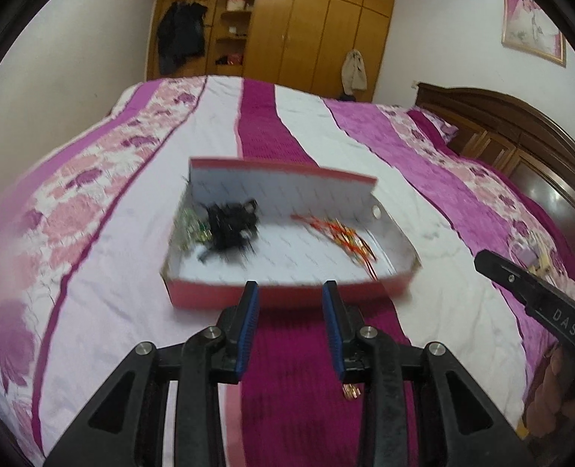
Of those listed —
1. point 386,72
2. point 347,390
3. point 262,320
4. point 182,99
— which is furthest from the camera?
point 386,72

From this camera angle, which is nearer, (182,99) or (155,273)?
(155,273)

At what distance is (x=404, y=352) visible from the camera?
0.213 feet

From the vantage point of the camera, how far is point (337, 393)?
0.516 feet

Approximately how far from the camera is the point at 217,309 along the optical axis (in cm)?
20.0

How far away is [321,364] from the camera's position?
17.7 centimetres

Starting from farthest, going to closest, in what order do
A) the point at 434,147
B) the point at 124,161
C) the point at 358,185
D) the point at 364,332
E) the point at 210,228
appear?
the point at 434,147, the point at 124,161, the point at 358,185, the point at 210,228, the point at 364,332

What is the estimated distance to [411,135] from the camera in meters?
1.127

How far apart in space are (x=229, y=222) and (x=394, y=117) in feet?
4.545

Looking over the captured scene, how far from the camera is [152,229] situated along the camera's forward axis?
262 mm

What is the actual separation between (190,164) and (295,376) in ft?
0.841

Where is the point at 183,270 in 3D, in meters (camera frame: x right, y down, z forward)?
(-0.110, 0.039, 0.227)

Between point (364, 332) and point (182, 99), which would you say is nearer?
point (364, 332)

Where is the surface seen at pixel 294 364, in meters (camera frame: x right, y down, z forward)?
(0.006, 0.111, 0.173)

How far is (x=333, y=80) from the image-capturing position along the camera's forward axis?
2.163 metres

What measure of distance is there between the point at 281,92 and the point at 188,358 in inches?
50.00

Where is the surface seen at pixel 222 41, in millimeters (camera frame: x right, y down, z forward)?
(-793, -2323, 1996)

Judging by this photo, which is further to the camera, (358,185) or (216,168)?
(358,185)

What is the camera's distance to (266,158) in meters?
0.498

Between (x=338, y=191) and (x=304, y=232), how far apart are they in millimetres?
78

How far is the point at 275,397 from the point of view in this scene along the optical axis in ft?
0.490

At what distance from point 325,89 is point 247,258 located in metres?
2.620

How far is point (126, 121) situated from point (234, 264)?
79.7 cm
